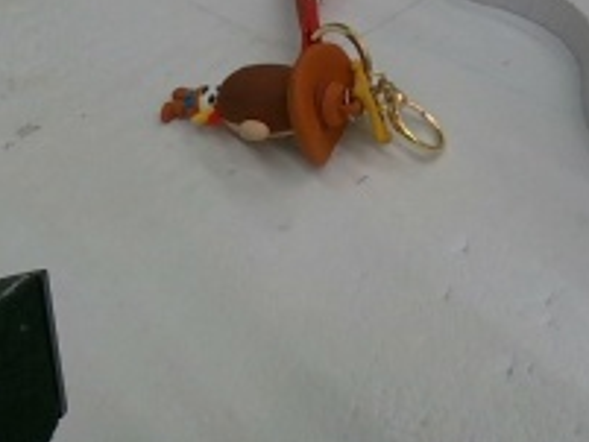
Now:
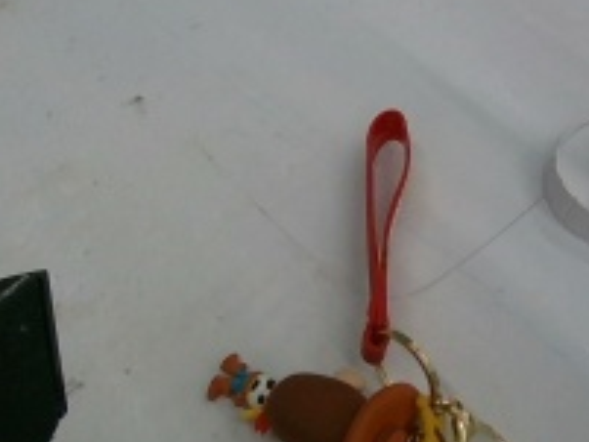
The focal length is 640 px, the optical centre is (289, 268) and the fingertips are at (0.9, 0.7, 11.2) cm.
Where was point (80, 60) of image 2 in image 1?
out of view
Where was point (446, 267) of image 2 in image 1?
[369, 27]
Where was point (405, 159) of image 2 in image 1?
out of view
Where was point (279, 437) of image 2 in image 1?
[229, 120]
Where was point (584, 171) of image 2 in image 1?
out of view
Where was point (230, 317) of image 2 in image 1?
[176, 72]
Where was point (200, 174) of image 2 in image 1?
out of view
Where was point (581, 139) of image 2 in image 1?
out of view
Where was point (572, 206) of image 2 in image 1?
out of view
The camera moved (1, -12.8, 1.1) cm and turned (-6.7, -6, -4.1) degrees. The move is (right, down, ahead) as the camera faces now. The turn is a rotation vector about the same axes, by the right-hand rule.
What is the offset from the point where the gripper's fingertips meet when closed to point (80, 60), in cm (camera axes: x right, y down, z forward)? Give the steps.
In image 1: out of view, so can't triangulate
Depth by eye ≈ 32.4 cm
Right of the camera = (x - centre x) · depth / focal length = (80 - 289) · 32.4 / 640 = -10.6 cm
Down from the camera = (y - centre y) · depth / focal length = (60 - 268) · 32.4 / 640 = -10.5 cm
From the fingertips = (right, down, depth) - fingertips = (-10.6, -10.5, 32.4) - (0.9, 0.7, 11.2) = (-11.5, -11.2, 21.2) cm
Between the fingers? no
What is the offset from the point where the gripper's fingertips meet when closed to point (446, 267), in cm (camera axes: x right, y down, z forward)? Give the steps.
In image 1: (369, 27)
Lens distortion: small
Without the rotation = (369, 27) rotated by (6.7, 6, 4.1) degrees = (466, -60)
Parallax in y = -60 - 267 = -327 px
Pixels from centre = -60 - 268 = -328 px
Depth = (focal length · move down - pixels from centre · move ahead) / parallax = (640 · (-12.8) - (-328) · 1.1) / (-327) = (-8192 - (-360.8)) / (-327) = -7831.2 / (-327) = 23.9 cm
Right of the camera = (x - centre x) · depth / focal length = (446 - 289) · 23.9 / 640 = 5.9 cm
Down from the camera = (y - centre y) · depth / focal length = (267 - 268) · 23.9 / 640 = 0.0 cm
From the fingertips = (right, down, depth) - fingertips = (5.9, 0.0, 23.9) - (0.9, 0.7, 11.2) = (5.0, -0.7, 12.7) cm
Between the fingers? no
